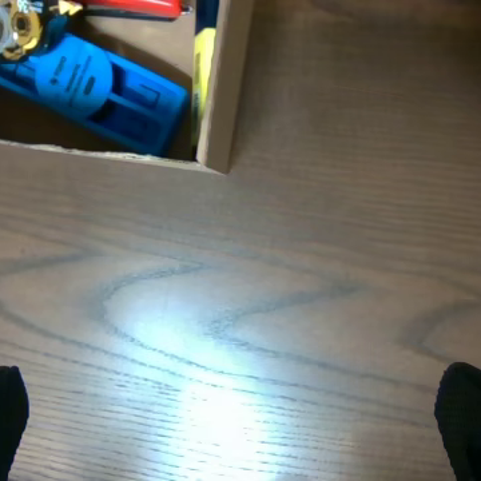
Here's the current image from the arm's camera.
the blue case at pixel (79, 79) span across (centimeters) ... 5
